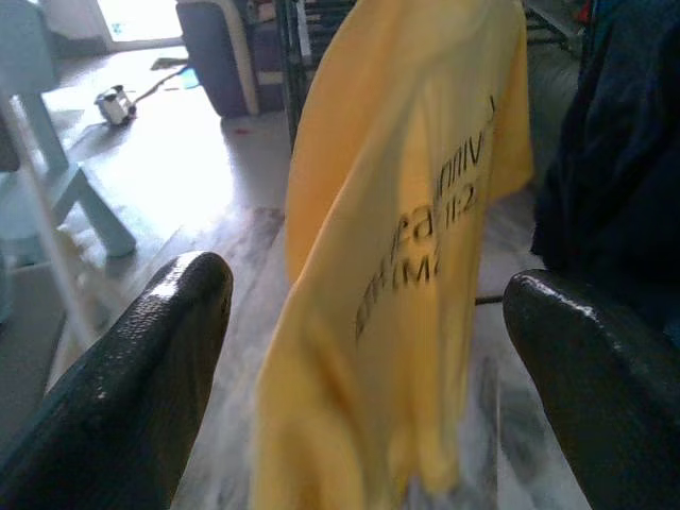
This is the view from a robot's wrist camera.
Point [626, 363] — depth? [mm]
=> 64 mm
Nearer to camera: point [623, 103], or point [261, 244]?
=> point [623, 103]
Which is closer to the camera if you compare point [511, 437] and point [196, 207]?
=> point [511, 437]
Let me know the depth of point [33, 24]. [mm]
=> 772 mm
